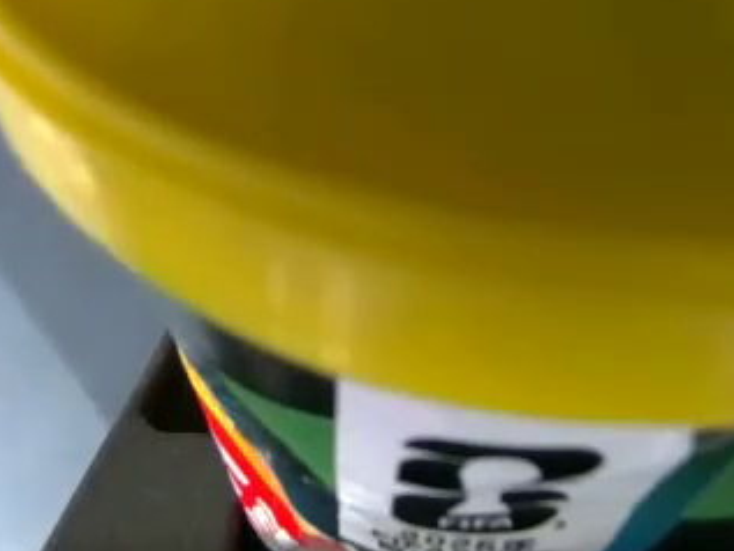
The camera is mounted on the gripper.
Query: checking depth order, the spot at x=1, y=498 or the spot at x=33, y=262 nearer the camera?
Result: spot at x=1, y=498
Query: What's the camera depth reading for the spot at x=17, y=195 (millimeters)? Digits only.
Result: 325
Query: How far away from the viewer does the spot at x=17, y=225 sit (millimeters)? Digits only.
Result: 317
Query: Estimate the camera's range to the spot at x=140, y=332. In millimeters, please. Digits only.
Result: 288
